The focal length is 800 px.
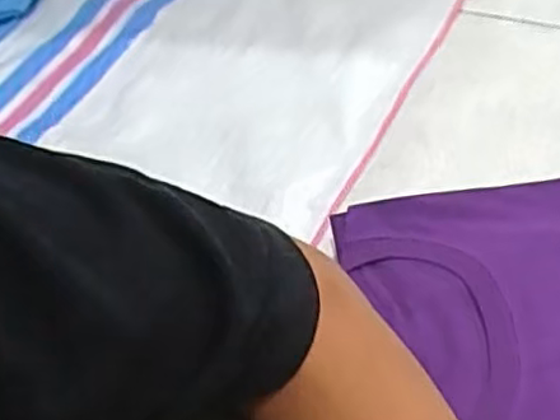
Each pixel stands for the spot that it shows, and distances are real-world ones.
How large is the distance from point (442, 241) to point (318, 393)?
0.926 feet

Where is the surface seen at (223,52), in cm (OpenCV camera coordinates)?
(-5.7, -16.9, 90.2)

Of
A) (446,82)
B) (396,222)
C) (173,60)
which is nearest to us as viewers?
(396,222)

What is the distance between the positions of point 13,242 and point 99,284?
0.101ft

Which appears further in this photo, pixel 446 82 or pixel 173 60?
pixel 173 60

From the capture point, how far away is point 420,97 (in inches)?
30.29

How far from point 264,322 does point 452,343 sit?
9.65 inches

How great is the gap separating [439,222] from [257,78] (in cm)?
31.1

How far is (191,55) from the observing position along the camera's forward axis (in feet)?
2.94

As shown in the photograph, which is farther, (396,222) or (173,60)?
(173,60)

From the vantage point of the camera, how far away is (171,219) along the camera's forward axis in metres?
0.29

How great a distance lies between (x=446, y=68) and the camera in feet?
2.57

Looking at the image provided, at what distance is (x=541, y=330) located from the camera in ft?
1.71

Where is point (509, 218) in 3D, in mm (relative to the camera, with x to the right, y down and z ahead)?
(174, 6, 595)

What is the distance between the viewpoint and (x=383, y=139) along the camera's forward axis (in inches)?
29.22

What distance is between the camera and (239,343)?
1.035 ft

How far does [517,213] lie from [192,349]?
1.195 ft

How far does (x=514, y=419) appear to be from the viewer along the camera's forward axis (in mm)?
484

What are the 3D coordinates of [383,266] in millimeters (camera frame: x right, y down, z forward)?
(76, 42, 587)

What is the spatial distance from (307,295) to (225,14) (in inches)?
29.16

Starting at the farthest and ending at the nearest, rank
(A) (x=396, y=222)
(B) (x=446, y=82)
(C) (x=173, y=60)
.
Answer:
(C) (x=173, y=60) > (B) (x=446, y=82) > (A) (x=396, y=222)

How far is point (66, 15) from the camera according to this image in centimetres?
109.2
